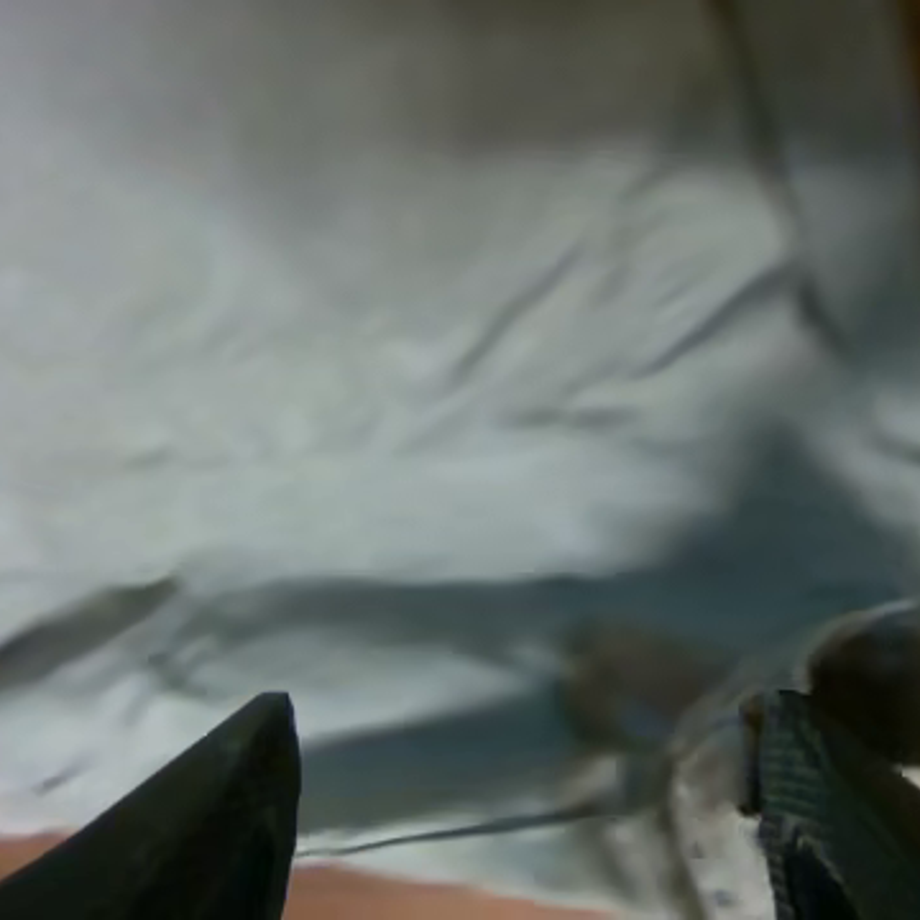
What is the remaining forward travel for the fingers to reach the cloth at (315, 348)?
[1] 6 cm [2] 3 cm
1
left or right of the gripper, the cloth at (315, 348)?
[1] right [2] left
2
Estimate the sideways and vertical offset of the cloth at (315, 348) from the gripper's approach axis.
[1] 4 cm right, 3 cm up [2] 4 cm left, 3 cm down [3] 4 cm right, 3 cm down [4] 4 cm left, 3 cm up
4
